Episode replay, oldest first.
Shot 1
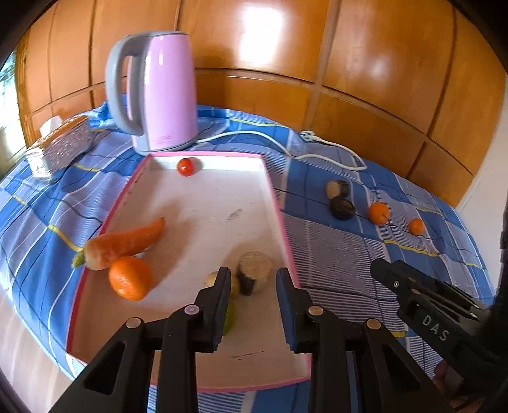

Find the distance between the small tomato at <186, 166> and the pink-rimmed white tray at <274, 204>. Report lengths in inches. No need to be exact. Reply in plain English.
Measured in 3D, the distance from the small tomato at <186, 166> to the pink-rimmed white tray at <274, 204> is 6 inches.
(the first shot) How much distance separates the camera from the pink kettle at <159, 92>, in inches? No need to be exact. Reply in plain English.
The pink kettle at <159, 92> appears at a camera distance of 10 inches.
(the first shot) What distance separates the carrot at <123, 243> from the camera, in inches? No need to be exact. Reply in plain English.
The carrot at <123, 243> appears at a camera distance of 6 inches.
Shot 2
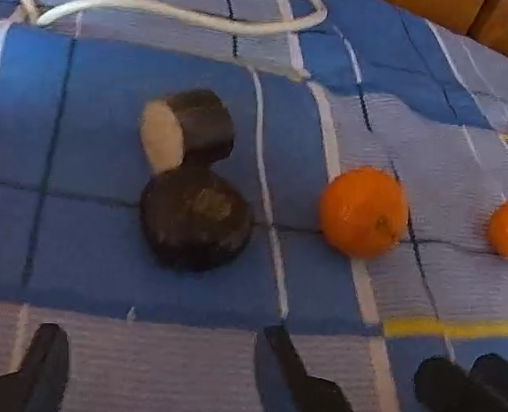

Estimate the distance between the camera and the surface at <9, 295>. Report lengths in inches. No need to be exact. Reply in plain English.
The distance from the camera to the surface at <9, 295> is 6 inches.
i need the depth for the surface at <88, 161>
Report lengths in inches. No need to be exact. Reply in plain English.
The picture puts the surface at <88, 161> at a depth of 8 inches.
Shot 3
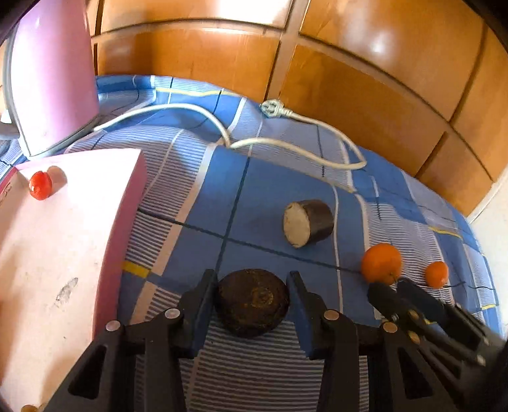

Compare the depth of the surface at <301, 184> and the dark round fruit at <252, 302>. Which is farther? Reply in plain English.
Seen from the camera, of the surface at <301, 184> and the dark round fruit at <252, 302> the further one is the surface at <301, 184>.
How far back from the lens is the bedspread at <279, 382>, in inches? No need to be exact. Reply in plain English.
The picture puts the bedspread at <279, 382> at a depth of 3 inches.
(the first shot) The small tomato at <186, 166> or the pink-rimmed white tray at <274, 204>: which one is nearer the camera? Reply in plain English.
Between the small tomato at <186, 166> and the pink-rimmed white tray at <274, 204>, the lens is nearest to the pink-rimmed white tray.
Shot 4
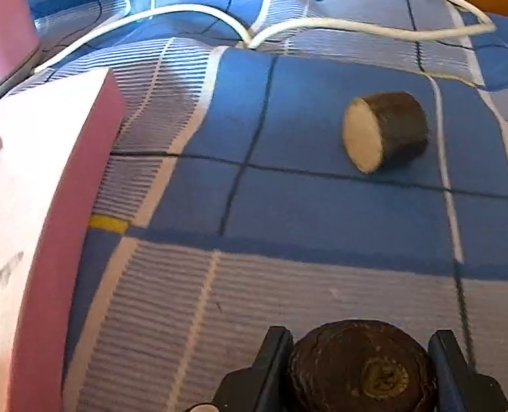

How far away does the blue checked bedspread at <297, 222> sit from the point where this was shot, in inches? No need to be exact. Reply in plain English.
The blue checked bedspread at <297, 222> sits 6 inches from the camera.
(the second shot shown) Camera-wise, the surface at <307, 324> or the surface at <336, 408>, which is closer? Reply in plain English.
Between the surface at <307, 324> and the surface at <336, 408>, the one that comes first in depth is the surface at <336, 408>.
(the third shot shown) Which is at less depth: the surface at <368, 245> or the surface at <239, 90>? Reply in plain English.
Between the surface at <368, 245> and the surface at <239, 90>, the one more in the foreground is the surface at <368, 245>.
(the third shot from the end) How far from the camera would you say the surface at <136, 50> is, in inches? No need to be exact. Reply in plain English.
The surface at <136, 50> lies at roughly 9 inches from the camera.
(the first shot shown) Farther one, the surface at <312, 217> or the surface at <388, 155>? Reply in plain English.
Of the surface at <312, 217> and the surface at <388, 155>, the one farther from the camera is the surface at <388, 155>.
